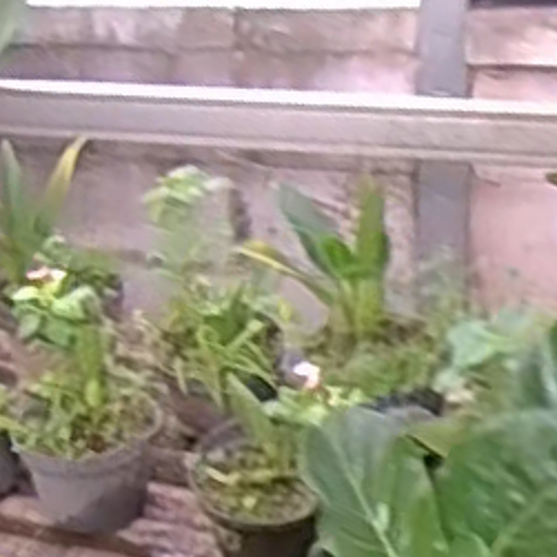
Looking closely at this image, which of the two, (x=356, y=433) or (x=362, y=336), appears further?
(x=362, y=336)

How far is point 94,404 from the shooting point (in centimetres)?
154.4

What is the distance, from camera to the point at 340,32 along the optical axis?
2.064 m

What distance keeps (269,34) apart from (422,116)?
408mm

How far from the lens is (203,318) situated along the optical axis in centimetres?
161.2

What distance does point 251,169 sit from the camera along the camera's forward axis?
7.235ft

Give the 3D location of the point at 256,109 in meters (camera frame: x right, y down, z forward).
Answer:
(-0.032, -0.236, 1.843)

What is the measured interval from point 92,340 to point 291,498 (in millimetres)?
301

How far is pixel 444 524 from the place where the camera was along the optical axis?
1.053 meters

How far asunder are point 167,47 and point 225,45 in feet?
0.315

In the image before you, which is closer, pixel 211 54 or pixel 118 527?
pixel 118 527

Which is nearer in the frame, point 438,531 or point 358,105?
point 438,531

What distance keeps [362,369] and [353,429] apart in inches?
18.89

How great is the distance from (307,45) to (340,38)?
2.11 inches

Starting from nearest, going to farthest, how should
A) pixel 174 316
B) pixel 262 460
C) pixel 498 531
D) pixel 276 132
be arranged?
pixel 498 531 < pixel 262 460 < pixel 174 316 < pixel 276 132

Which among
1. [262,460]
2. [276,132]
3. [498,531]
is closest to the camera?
[498,531]

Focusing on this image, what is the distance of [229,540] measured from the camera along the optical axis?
58.60 inches

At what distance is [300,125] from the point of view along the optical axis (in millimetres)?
1848

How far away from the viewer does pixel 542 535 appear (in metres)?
1.029

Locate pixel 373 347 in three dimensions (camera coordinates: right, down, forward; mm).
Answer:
(112, 82, 1564)

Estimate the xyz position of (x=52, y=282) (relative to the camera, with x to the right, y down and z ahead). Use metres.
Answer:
(-0.263, 0.005, 1.506)

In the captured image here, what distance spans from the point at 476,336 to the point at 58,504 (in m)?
0.529

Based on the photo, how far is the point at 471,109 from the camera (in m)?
1.725
